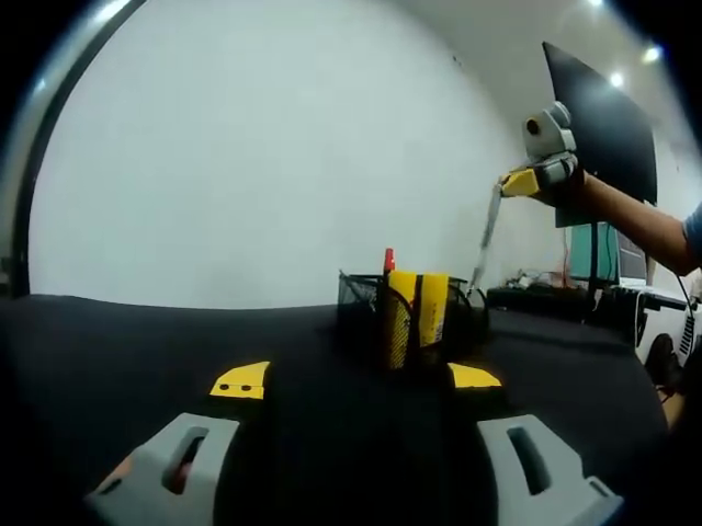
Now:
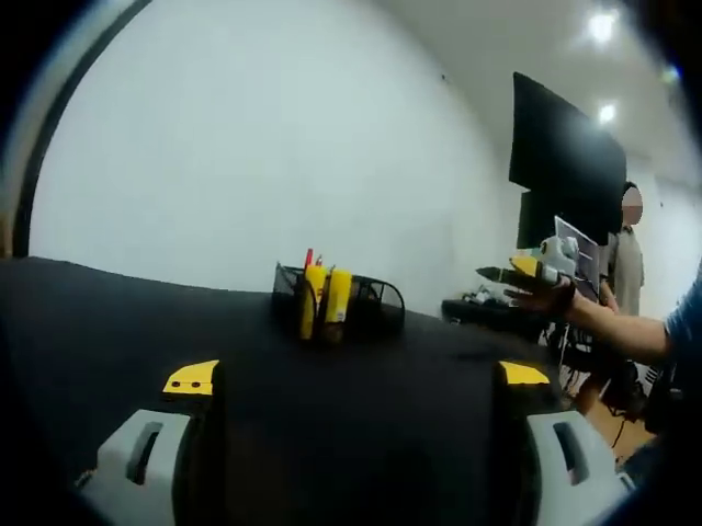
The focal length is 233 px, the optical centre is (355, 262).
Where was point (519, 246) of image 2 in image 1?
[558, 226]
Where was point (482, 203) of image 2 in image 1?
hidden
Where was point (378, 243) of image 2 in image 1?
[425, 237]
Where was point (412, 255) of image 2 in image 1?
[458, 246]
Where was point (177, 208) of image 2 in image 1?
[193, 218]
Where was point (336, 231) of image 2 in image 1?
[382, 228]
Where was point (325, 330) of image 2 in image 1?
[420, 353]
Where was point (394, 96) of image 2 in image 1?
[415, 80]
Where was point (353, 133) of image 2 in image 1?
[384, 118]
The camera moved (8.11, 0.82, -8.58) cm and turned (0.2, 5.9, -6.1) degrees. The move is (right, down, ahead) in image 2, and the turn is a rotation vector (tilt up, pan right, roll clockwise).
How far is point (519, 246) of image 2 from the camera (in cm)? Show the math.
In image 1: (558, 226)
Lens distortion: too large to triangulate
Depth by eye ~ 106.7 cm
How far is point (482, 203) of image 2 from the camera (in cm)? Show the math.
In image 1: hidden, so can't triangulate
Depth by eye ~ 158.7 cm
